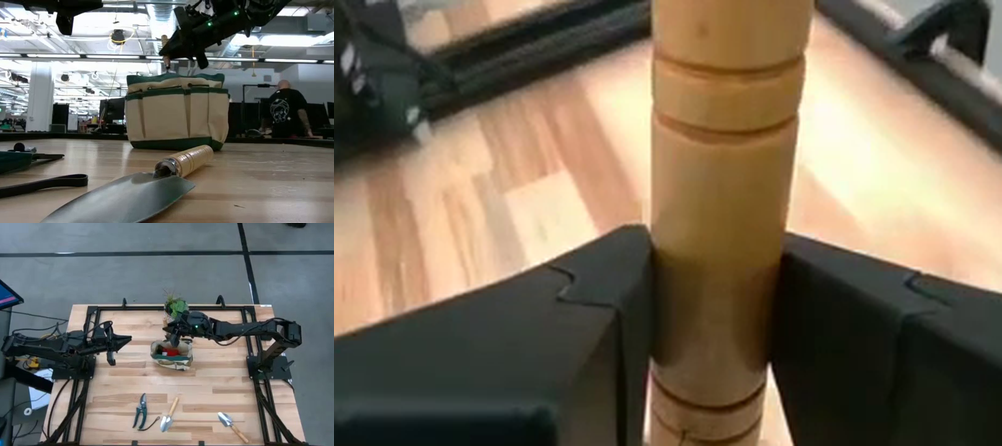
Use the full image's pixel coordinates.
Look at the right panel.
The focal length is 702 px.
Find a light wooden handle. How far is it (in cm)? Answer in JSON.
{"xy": [733, 119], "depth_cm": 7.8}
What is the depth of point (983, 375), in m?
0.052
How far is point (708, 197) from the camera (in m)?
0.083
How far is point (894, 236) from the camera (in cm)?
37.6
